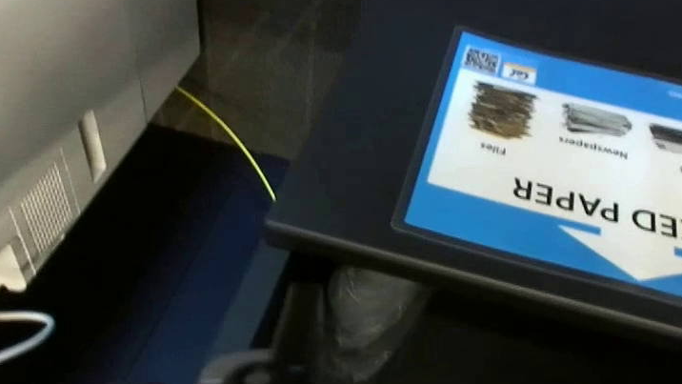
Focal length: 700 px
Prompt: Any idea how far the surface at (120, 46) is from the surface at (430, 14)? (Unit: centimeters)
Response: roughly 51.3 centimeters

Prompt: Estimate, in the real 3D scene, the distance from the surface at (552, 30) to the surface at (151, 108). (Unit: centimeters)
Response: Best guess: 67.5 centimeters.

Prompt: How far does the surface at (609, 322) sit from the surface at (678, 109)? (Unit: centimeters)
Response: It comes to 21.9 centimeters.

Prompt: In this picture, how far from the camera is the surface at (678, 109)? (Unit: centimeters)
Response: Somewhere near 52.0 centimeters.

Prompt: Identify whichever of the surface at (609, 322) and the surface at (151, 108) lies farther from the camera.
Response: My answer is the surface at (151, 108).

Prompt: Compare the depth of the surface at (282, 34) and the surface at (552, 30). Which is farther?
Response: The surface at (282, 34) is the more distant one.

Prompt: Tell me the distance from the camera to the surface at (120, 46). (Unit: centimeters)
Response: Roughly 93.9 centimeters from the viewpoint.

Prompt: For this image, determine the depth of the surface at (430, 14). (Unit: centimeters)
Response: It's 57.8 centimeters away.

